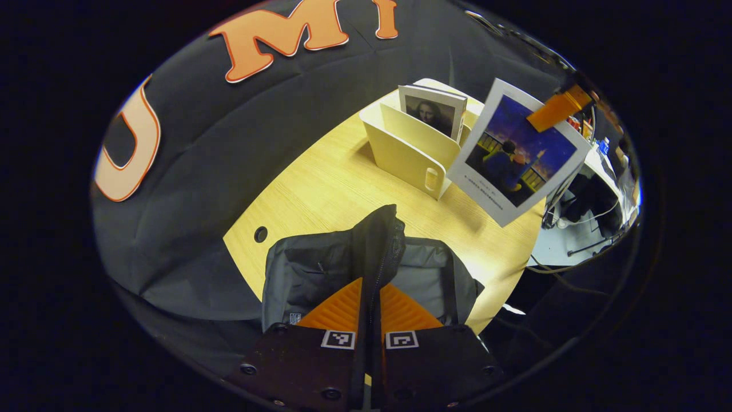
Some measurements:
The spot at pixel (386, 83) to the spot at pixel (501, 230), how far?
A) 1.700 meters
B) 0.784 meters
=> B
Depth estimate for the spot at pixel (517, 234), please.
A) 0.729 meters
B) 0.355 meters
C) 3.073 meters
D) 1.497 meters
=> B
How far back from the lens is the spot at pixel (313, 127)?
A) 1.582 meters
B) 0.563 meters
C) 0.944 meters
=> B
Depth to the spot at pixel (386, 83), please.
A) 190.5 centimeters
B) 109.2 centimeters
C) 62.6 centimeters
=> C
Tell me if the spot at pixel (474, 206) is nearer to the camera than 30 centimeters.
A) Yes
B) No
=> B
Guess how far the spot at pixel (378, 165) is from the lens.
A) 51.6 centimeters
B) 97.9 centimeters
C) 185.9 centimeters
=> A
